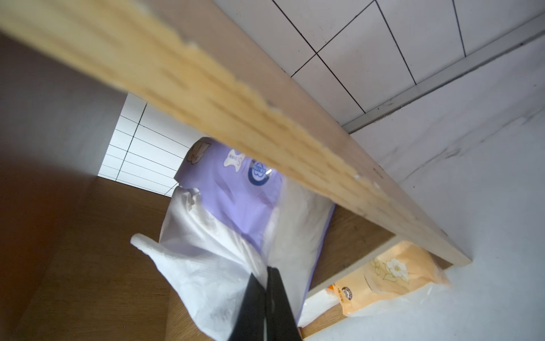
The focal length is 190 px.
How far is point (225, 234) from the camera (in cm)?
10.7
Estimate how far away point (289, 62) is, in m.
0.285
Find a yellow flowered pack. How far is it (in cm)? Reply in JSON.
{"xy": [404, 269], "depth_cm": 17.0}
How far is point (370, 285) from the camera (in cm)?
17.8
